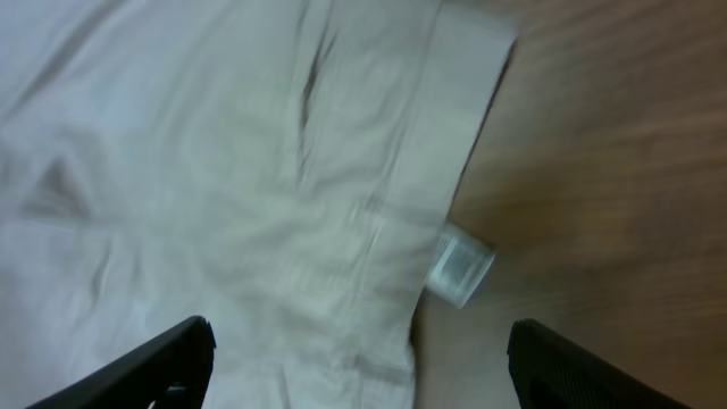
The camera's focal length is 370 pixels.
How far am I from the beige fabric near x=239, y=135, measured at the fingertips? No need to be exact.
21 cm.
